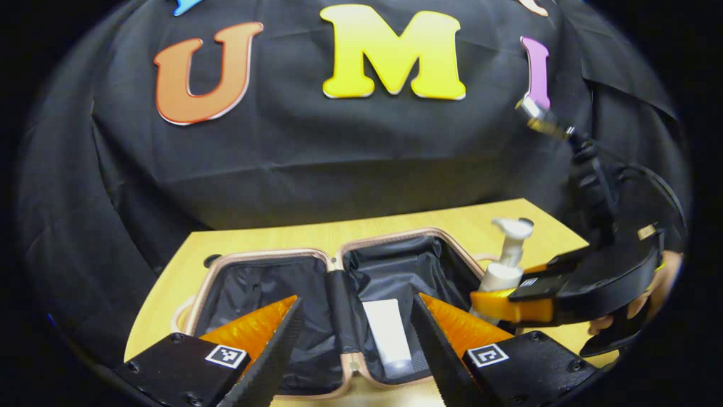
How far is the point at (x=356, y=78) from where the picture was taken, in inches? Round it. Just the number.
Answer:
16
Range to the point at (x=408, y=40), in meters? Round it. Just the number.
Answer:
0.38
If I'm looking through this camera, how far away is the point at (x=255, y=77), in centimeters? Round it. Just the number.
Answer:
38
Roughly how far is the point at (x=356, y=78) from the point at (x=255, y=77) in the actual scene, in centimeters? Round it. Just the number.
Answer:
22
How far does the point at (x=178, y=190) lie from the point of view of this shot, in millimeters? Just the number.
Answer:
436
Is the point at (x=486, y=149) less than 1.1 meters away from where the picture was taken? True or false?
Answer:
True.
